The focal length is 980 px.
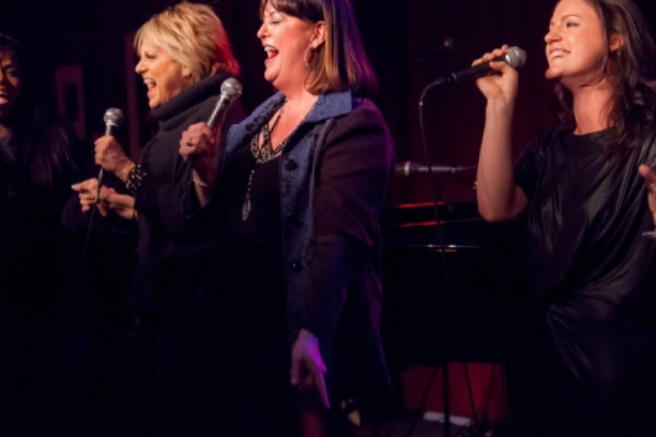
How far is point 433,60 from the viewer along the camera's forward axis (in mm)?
5082

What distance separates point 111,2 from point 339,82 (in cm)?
495

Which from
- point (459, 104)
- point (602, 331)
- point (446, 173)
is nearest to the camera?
point (602, 331)

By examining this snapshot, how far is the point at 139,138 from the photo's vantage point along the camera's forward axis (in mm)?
6824

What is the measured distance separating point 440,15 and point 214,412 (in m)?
3.66

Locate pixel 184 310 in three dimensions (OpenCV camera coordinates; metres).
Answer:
(-0.39, 0.25, 2.64)

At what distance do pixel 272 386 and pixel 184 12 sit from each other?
57.2 inches

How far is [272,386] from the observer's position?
2.43m

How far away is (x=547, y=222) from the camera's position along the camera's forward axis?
100 inches

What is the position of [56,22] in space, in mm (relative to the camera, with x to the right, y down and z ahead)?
(-2020, -1456, 7237)

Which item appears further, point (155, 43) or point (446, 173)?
point (446, 173)

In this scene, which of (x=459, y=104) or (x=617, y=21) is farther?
(x=459, y=104)

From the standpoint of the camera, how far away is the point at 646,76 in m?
2.52

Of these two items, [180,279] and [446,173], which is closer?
[180,279]

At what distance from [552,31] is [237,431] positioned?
1.33 metres

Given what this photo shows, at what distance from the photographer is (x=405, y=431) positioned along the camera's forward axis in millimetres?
5640

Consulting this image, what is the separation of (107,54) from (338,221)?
520cm

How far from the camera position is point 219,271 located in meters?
2.54

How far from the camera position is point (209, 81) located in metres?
3.17

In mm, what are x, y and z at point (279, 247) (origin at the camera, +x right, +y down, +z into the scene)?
(-121, 73, 2471)

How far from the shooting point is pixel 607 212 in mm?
2432

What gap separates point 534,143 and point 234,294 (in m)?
0.92

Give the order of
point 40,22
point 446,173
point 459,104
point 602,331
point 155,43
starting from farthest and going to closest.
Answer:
1. point 40,22
2. point 459,104
3. point 446,173
4. point 155,43
5. point 602,331
